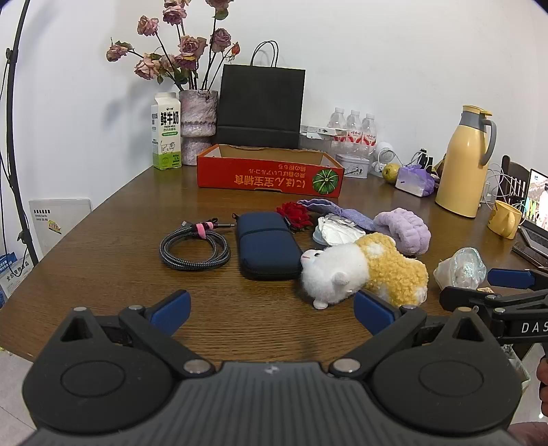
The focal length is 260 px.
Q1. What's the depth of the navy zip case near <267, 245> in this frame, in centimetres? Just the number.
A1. 29.2

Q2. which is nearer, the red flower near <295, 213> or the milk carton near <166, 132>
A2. red flower

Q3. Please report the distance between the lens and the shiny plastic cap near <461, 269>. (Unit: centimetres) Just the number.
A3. 23.5

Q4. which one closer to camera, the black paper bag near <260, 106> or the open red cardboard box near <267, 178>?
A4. open red cardboard box

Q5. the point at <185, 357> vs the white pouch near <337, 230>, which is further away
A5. white pouch near <337, 230>

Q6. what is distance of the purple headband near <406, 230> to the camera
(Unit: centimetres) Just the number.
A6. 32.6

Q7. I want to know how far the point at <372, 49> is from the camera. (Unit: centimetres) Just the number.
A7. 72.8

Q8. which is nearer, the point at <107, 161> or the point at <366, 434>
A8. point at <366, 434>

